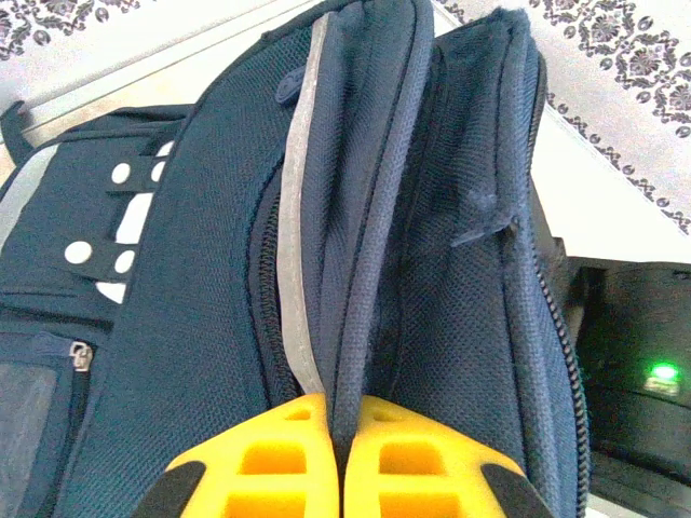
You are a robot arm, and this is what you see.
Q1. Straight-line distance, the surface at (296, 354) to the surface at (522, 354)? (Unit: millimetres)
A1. 48 mm

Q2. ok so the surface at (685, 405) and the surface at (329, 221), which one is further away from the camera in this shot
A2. the surface at (685, 405)

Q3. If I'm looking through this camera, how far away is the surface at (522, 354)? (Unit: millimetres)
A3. 75 mm

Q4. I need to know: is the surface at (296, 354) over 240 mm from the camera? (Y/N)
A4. N

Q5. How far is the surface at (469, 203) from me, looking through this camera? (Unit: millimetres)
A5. 87 mm

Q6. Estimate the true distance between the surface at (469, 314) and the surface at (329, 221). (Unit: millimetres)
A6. 37 mm

